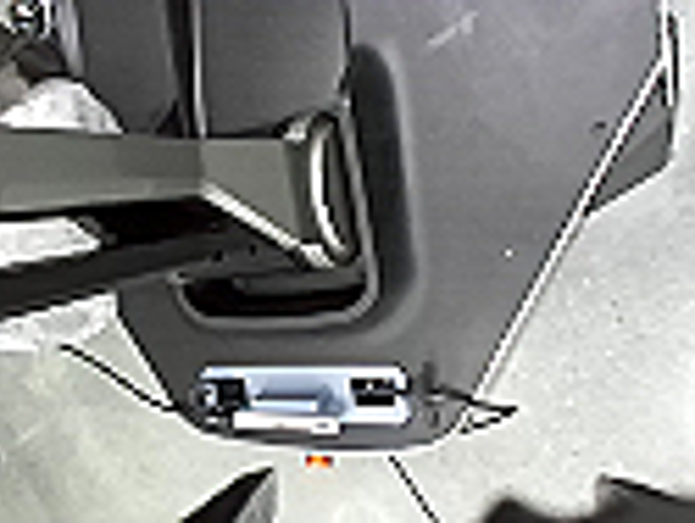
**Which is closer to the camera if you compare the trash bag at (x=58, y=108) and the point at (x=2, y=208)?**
the point at (x=2, y=208)

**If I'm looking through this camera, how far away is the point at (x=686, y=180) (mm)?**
Somewhere near 579 mm.

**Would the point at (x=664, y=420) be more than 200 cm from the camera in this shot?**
No.

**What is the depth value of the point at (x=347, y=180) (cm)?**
I'd estimate 38.7 cm.

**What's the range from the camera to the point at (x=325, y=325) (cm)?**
Depth: 44.7 cm.

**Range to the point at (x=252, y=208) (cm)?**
It's 30.4 cm away.

